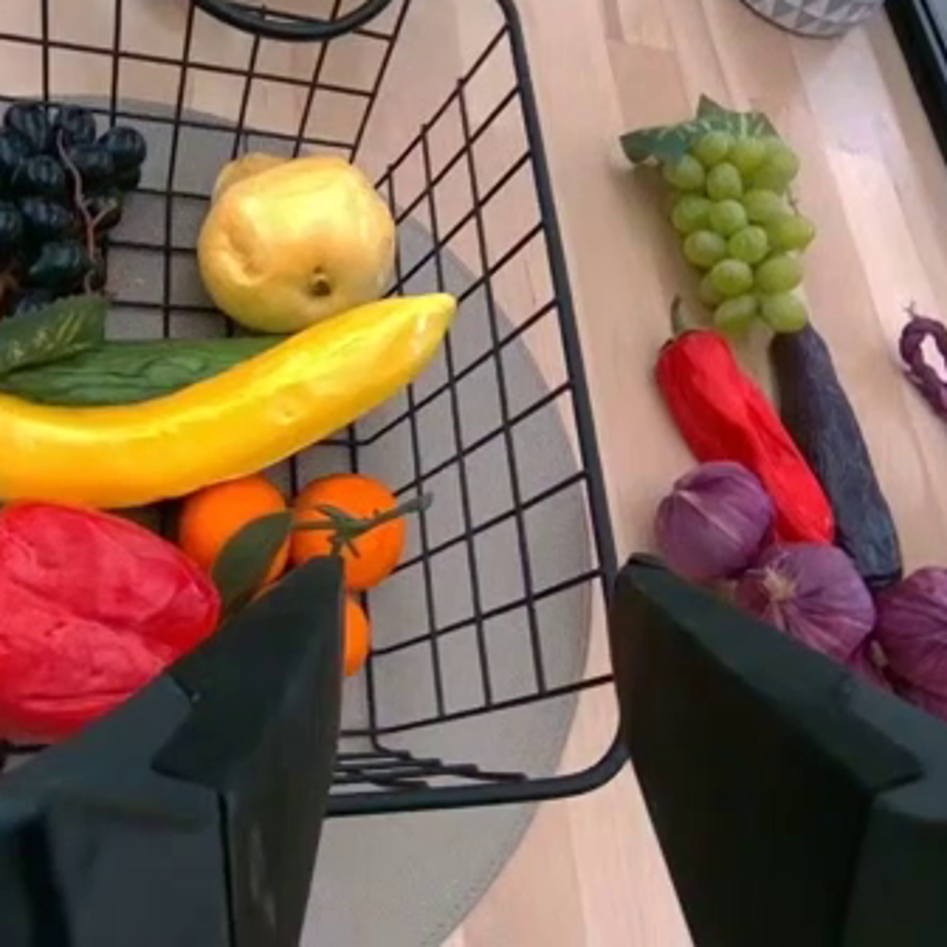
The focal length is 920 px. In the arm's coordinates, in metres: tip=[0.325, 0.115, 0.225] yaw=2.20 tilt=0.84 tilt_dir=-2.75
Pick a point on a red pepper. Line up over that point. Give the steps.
Red pepper: at (60, 618)
Spot straight below the gripper: (248, 775)
Offset right in the image ≈ -0.063 m
Offset up in the image ≈ 0.032 m
Image right, in the arm's axes = (cos(yaw), sin(yaw)) = (cos(2.20), sin(2.20)) = (-0.589, 0.808)
Image up, in the arm's axes = (-sin(yaw), cos(yaw)) = (-0.808, -0.589)
Move = offset right × image right + offset up × image up = -0.063 × (-0.589, 0.808) + 0.032 × (-0.808, -0.589) = (0.011, -0.070) m
Target = tip + move = (0.325, 0.115) + (0.011, -0.070) = (0.336, 0.045) m
Distance to move = √(0.011² + (-0.070)²) = 0.071 m
Lined up to begin with (within 0.02 m)? 0.071 ≥ 0.02, so no
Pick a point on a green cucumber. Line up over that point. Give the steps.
Green cucumber: at (131, 364)
Spot straight below the gripper: (248, 775)
Offset right in the image ≈ -0.055 m
Offset up in the image ≈ 0.124 m
Image right, in the arm's axes = (cos(yaw), sin(yaw)) = (cos(2.20), sin(2.20)) = (-0.589, 0.808)
Image up, in the arm's axes = (-sin(yaw), cos(yaw)) = (-0.808, -0.589)
Move = offset right × image right + offset up × image up = -0.055 × (-0.589, 0.808) + 0.124 × (-0.808, -0.589) = (-0.068, -0.117) m
Target = tip + move = (0.325, 0.115) + (-0.068, -0.117) = (0.257, -0.002) m
Distance to move = √((-0.068)² + (-0.117)²) = 0.135 m
Lined up to begin with (within 0.02 m)? 0.135 ≥ 0.02, so no
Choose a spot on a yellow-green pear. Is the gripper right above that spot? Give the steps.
Yellow-green pear: at (294, 238)
Spot straight below the gripper: (248, 775)
Offset right in the image ≈ -0.005 m (measured parallel to the ground, though from here the point appears right of the landing spot)
Offset up in the image ≈ 0.179 m
Image right, in the arm's axes = (cos(yaw), sin(yaw)) = (cos(2.20), sin(2.20)) = (-0.589, 0.808)
Image up, in the arm's axes = (-sin(yaw), cos(yaw)) = (-0.808, -0.589)
Move = offset right × image right + offset up × image up = -0.005 × (-0.589, 0.808) + 0.179 × (-0.808, -0.589) = (-0.142, -0.109) m
Target = tip + move = (0.325, 0.115) + (-0.142, -0.109) = (0.183, 0.006) m
Distance to move = √((-0.142)² + (-0.109)²) = 0.179 m
Lined up (within 0.02 m)? 0.179 ≥ 0.02, so no
